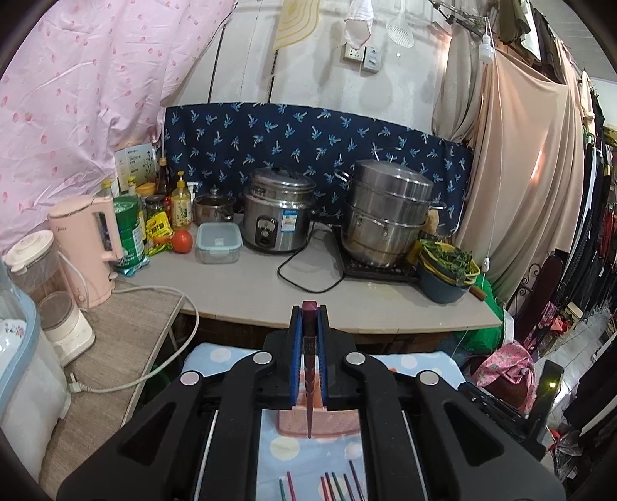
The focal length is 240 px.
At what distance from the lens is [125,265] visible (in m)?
0.537

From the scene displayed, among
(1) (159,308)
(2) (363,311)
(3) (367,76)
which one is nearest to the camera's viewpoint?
(1) (159,308)

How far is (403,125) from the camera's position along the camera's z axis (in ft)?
3.183

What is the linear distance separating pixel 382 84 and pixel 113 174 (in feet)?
3.943

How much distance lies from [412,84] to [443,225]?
70.7cm

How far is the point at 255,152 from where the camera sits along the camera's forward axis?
2.989 feet

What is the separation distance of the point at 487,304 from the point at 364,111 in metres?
0.991

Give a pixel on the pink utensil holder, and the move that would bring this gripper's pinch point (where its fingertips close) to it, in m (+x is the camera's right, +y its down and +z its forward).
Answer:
[318, 423], offset (0.014, 0.233, 0.164)

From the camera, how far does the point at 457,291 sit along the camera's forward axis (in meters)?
0.663

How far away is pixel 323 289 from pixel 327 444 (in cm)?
43.7

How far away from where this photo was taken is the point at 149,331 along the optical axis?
0.392 metres

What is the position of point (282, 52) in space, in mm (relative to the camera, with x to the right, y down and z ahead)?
(-121, -880, 782)

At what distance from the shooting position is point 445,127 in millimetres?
908

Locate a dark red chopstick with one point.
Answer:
(309, 370)

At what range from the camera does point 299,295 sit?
64.3 centimetres

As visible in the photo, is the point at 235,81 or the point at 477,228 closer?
the point at 235,81

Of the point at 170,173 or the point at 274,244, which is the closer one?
the point at 274,244

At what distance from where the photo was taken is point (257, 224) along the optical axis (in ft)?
2.451

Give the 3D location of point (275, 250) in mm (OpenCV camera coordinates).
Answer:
(-113, 1, 786)
